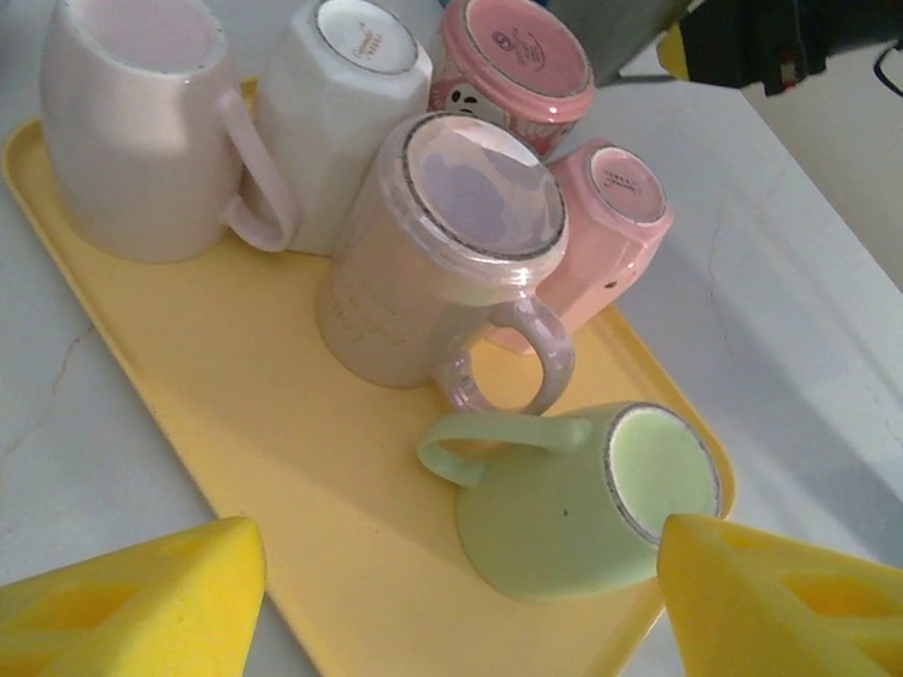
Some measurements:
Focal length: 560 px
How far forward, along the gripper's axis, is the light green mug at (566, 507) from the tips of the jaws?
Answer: 10 cm.
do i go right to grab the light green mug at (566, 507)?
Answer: Yes.
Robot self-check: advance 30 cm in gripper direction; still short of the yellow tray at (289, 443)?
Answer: No.
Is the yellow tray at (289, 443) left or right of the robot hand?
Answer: Left.
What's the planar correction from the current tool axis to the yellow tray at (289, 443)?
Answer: 8 cm to the left, 8 cm down.
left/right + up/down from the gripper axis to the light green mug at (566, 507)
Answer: 4 cm to the right, 8 cm down.
